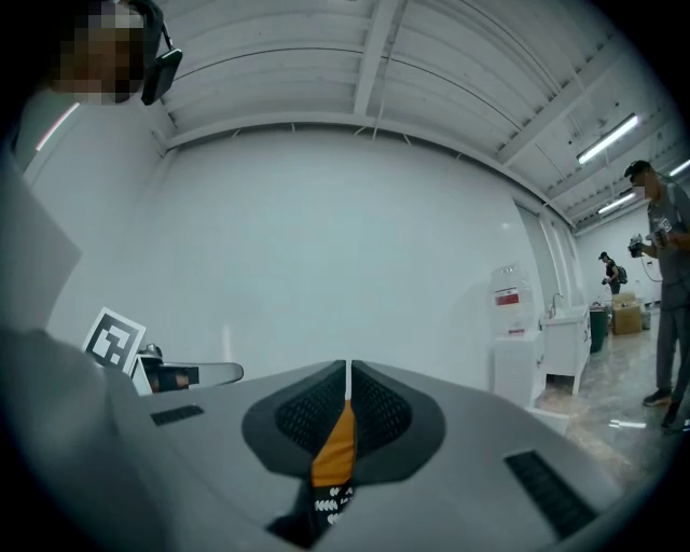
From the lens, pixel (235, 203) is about 92.5 centimetres away.
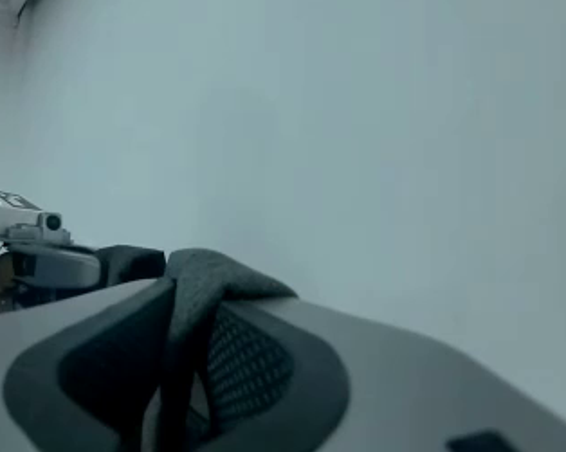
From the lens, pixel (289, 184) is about 49.1 centimetres away.
